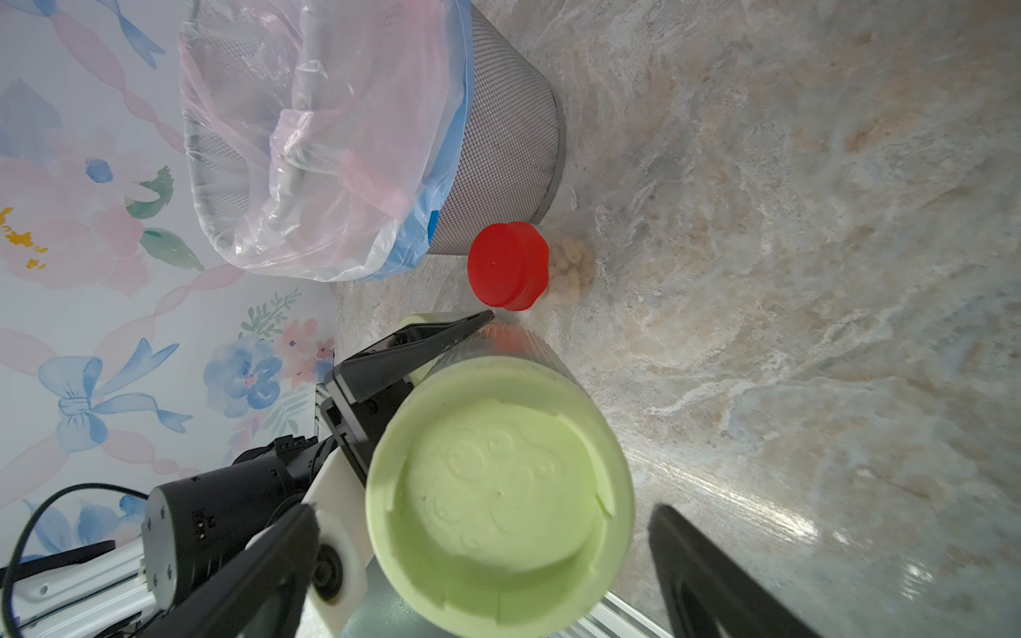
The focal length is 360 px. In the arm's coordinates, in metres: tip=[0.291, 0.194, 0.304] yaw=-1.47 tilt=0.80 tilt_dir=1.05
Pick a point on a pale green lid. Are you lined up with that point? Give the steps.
Pale green lid: at (501, 495)
Going straight down, the gripper lands at: (513, 506)
Gap right in the picture ≈ -0.003 m
Gap up in the picture ≈ 0.002 m
Picture right, in the arm's axes = (cos(yaw), sin(yaw)) = (cos(-1.47), sin(-1.47)) = (0.101, -0.995)
Picture up, in the arm's axes = (-sin(yaw), cos(yaw)) = (0.995, 0.101)
Move = gap right * picture right + gap up * picture up = -0.003 * (0.101, -0.995) + 0.002 * (0.995, 0.101) = (0.002, 0.003) m
New position = tip + move = (0.291, 0.194) + (0.002, 0.003) = (0.293, 0.197) m
Length of the move = sqrt(0.002^2 + 0.003^2) = 0.004 m
Lined up (within 0.02 m)? 0.004 < 0.02, so yes
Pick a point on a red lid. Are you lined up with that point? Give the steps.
Red lid: at (508, 255)
Going straight down, the gripper lands at: (513, 506)
Gap right in the picture ≈ -0.116 m
Gap up in the picture ≈ 0.092 m
Picture right, in the arm's axes = (cos(yaw), sin(yaw)) = (cos(-1.47), sin(-1.47)) = (0.101, -0.995)
Picture up, in the arm's axes = (-sin(yaw), cos(yaw)) = (0.995, 0.101)
Move = gap right * picture right + gap up * picture up = -0.116 * (0.101, -0.995) + 0.092 * (0.995, 0.101) = (0.080, 0.125) m
New position = tip + move = (0.291, 0.194) + (0.080, 0.125) = (0.371, 0.319) m
Length of the move = sqrt(0.080^2 + 0.125^2) = 0.148 m
Lined up (within 0.02 m)? 0.148 >= 0.02, so no
